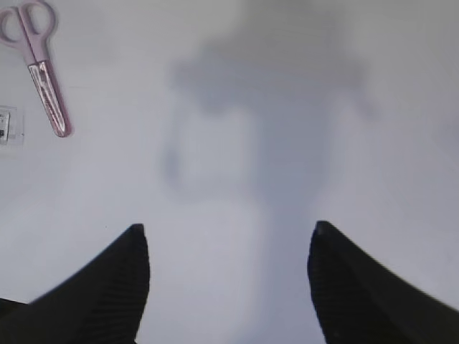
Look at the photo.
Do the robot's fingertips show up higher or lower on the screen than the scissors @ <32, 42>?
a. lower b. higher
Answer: a. lower
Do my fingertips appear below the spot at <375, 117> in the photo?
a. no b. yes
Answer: b. yes
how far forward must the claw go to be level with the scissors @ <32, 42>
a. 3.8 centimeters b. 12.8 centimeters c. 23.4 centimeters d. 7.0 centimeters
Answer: c. 23.4 centimeters
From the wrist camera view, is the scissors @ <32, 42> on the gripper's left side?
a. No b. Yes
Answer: b. Yes
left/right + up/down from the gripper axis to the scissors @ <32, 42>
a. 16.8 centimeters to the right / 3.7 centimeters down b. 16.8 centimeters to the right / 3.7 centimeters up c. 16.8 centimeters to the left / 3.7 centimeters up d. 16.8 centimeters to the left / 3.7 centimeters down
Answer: c. 16.8 centimeters to the left / 3.7 centimeters up
